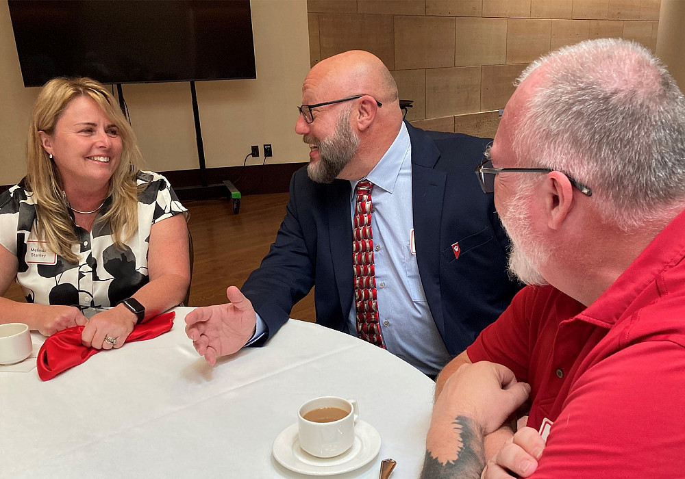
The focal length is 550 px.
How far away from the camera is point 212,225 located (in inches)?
211

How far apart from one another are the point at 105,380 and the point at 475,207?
117 cm

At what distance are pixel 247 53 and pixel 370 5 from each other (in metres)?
1.70

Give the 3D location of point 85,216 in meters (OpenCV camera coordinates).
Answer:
(-0.90, -0.08, 1.94)

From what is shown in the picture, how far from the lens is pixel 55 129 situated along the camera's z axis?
1963 millimetres

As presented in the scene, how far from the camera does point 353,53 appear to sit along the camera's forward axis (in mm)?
1966

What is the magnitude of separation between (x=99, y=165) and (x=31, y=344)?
771 mm

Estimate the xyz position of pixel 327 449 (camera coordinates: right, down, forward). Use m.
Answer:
(-0.03, 0.35, 0.92)

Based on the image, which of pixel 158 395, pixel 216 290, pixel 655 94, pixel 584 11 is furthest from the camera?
pixel 584 11

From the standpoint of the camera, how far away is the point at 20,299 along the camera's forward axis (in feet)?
12.5

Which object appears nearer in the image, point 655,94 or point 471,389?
point 655,94

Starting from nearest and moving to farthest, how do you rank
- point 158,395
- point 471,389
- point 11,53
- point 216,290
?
point 471,389, point 158,395, point 216,290, point 11,53

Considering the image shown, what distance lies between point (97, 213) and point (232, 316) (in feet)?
2.93

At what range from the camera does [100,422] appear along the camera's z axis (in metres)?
1.09

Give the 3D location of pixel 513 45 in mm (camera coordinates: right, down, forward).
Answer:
(2499, -2839, 8086)

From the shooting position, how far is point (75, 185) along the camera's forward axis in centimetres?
200

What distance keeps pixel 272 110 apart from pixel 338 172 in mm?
4682

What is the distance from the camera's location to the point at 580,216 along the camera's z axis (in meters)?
0.78

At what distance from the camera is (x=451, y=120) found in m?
7.76

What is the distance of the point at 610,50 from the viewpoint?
2.55ft

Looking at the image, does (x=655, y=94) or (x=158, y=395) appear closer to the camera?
(x=655, y=94)

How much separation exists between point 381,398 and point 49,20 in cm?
552

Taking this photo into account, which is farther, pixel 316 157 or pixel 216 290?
pixel 216 290
